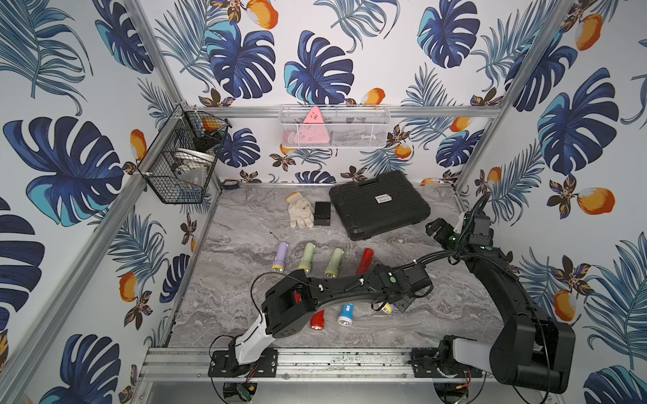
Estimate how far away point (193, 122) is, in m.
0.976
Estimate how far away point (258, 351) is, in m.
0.621
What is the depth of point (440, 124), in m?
1.021
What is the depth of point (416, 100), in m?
0.939
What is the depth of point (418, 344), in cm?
80.2
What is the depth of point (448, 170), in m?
1.230
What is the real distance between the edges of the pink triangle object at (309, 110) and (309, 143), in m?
0.117
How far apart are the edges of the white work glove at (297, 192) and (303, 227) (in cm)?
19.2
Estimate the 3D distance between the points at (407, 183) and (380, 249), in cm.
35.4
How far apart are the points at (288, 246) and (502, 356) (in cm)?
73.2
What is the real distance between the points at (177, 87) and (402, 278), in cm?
97.9
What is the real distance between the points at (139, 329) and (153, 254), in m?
0.221
